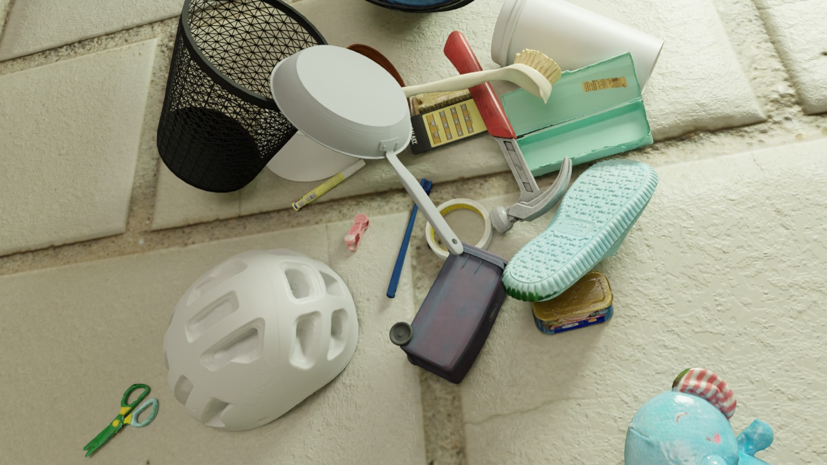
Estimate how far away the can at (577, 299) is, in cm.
73.2
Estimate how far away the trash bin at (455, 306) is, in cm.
75.2
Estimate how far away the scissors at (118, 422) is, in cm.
85.4
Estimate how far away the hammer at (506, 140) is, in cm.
84.4
